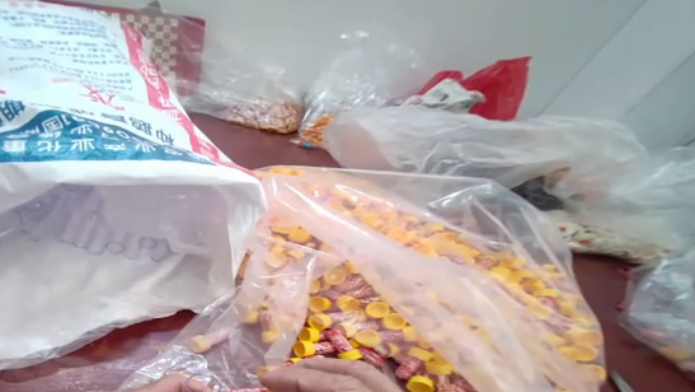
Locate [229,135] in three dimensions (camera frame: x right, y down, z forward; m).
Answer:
(-0.305, -0.222, 1.124)

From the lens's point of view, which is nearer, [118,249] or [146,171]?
[146,171]

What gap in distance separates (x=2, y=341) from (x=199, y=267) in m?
0.269

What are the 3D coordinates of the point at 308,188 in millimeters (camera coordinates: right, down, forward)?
(-50, -15, 558)

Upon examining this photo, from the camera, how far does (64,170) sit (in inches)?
12.04

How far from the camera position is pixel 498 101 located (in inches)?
45.24

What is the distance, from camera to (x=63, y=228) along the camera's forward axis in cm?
45.8

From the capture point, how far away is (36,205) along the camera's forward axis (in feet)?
1.548

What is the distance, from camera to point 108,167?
32.9cm

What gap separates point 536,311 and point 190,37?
3.346ft

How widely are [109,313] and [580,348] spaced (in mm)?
509

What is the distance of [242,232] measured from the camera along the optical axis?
44.5cm

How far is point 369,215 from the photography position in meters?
0.591

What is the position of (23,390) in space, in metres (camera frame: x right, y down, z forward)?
(-0.270, 0.214, 0.240)

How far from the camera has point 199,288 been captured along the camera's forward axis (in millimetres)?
458

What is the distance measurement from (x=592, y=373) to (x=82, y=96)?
69.2 cm

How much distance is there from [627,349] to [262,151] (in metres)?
0.872

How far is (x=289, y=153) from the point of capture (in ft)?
3.668

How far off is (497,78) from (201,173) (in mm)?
875
